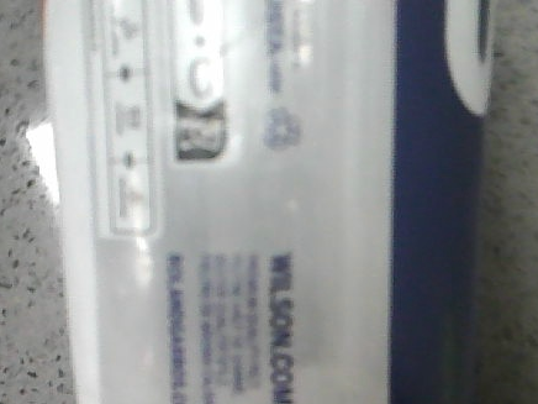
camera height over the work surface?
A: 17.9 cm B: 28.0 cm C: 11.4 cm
A
